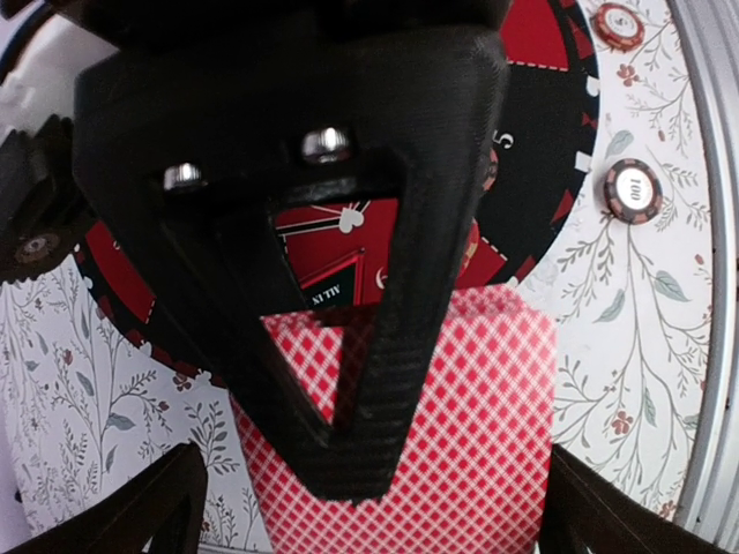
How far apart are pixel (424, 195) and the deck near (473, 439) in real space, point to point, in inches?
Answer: 1.9
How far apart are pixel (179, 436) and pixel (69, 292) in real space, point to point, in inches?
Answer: 6.9
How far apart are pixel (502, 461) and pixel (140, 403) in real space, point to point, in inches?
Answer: 12.1
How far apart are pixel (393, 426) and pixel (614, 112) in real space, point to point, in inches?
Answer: 10.2
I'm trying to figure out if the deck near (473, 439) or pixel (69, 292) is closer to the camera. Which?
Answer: deck near (473, 439)
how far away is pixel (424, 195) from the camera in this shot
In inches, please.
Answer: 1.9
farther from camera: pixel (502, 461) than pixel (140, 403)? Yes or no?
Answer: No
